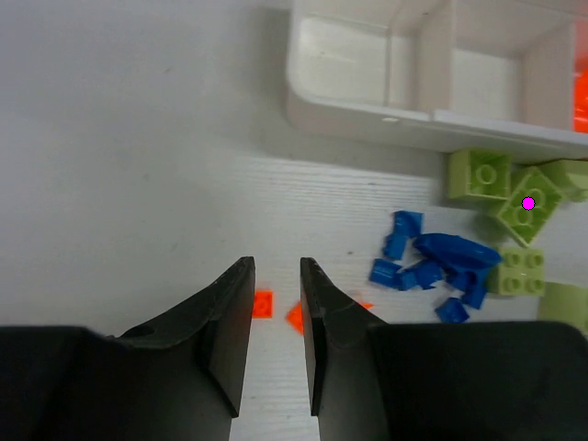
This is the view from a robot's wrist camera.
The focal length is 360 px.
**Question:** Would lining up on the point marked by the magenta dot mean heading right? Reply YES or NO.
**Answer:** YES

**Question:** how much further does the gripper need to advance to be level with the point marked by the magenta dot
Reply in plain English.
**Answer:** Close to 3.1 in.

